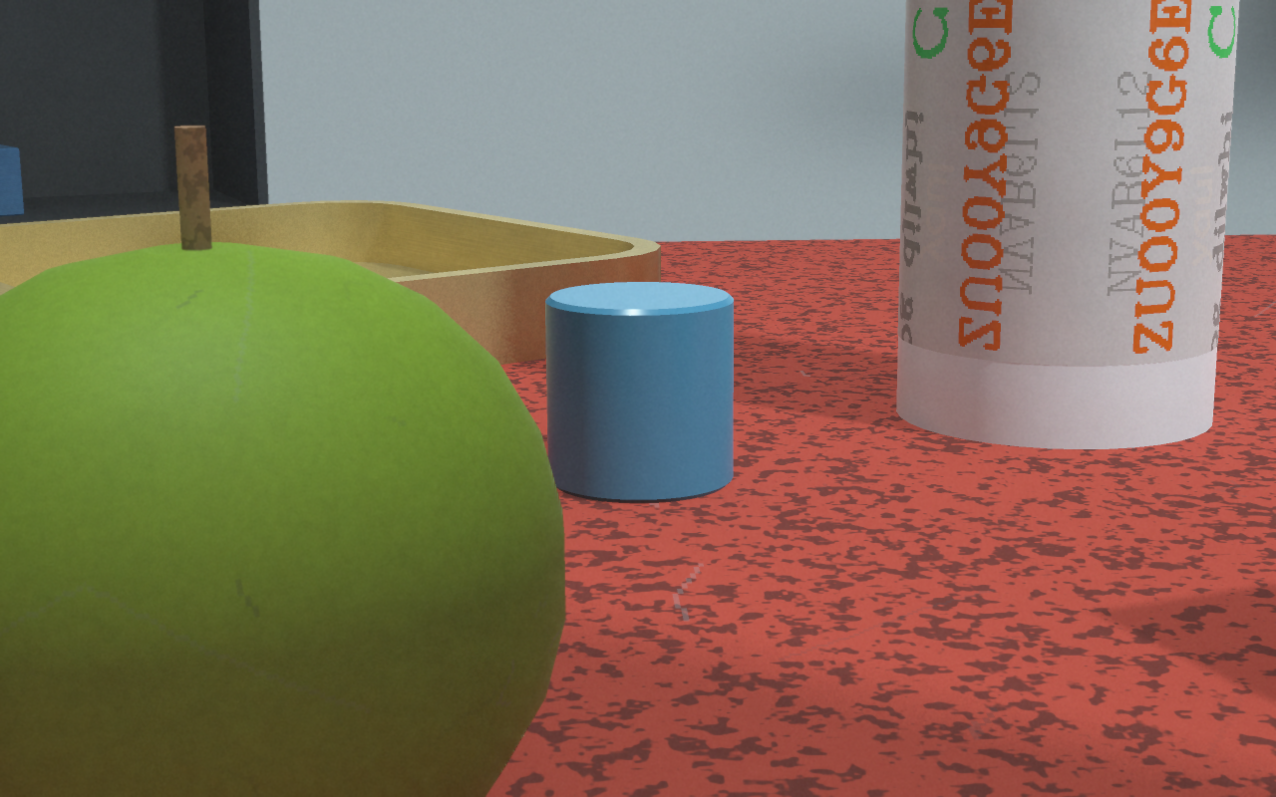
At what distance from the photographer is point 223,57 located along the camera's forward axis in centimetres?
140.5

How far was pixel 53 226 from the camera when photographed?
488 mm

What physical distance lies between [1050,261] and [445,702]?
199 millimetres

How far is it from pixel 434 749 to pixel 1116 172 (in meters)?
0.205

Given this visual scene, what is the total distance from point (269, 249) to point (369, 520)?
32 mm

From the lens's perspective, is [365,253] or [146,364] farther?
[365,253]

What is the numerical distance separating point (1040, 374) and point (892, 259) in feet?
0.808

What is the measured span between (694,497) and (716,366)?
21 mm

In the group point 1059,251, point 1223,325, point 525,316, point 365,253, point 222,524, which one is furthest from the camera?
point 365,253

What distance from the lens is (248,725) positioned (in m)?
0.130

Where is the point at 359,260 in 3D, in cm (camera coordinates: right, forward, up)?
(-8.3, 53.8, 4.1)

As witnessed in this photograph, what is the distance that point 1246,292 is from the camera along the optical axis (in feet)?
1.612

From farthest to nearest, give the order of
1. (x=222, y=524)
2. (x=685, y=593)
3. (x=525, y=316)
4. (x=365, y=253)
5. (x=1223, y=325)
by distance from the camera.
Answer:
(x=365, y=253) > (x=1223, y=325) > (x=525, y=316) > (x=685, y=593) > (x=222, y=524)

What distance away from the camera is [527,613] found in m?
0.146

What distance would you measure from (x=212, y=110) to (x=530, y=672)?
1.380m

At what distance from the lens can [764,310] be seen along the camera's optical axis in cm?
46.7

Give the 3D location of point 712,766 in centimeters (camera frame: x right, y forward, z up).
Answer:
(0.8, 18.6, -3.8)

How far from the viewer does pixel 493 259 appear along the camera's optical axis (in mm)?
490

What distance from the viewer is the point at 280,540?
13.0 cm

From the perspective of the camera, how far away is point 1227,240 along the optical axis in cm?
60.0

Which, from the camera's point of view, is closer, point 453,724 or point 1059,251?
point 453,724

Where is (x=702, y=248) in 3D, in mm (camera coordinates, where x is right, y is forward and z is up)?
(21, 588, 49)

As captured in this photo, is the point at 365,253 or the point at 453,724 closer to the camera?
the point at 453,724
